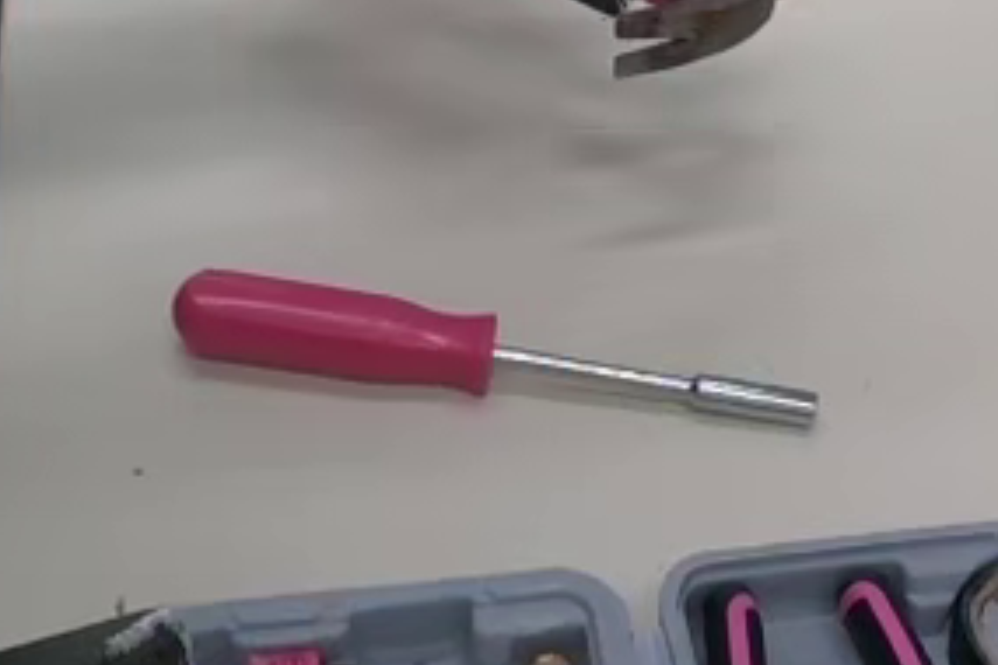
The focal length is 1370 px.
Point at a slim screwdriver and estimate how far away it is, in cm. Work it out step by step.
Position in the image: (236, 313)
Endpoints: (173, 308), (817, 402)
Span in the image = √((817 − 173)² + (402 − 308)²) = 651 px
True span ≈ 17.2 cm
Distance = focal length × true span ÷ span in the image = 1370 × 17.2 ÷ 651 = 36.2 cm
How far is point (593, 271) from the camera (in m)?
0.395
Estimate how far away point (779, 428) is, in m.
0.363
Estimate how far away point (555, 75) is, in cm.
44.4
